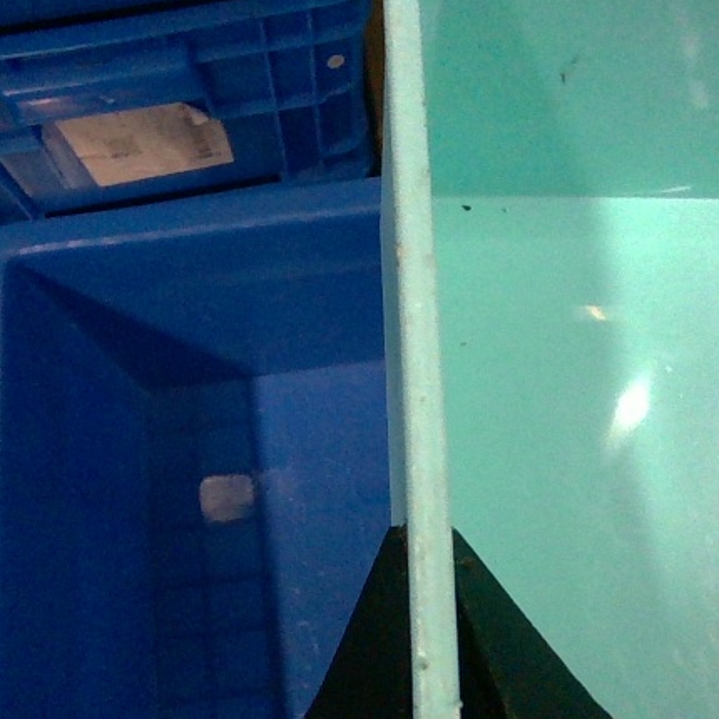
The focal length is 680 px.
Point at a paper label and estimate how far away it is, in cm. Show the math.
Location: (166, 139)
Edges: (75, 155), (222, 130)
Span in pixels = √((222 - 75)² + (155 - 130)²) = 149 px
Physical span ≈ 10.1 cm
Distance from the camera = focal length · physical span / span in pixels = 680 · 10.1 / 149 = 46.1 cm
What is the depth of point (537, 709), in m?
0.066
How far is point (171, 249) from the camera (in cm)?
31.7
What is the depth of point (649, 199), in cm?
17.7
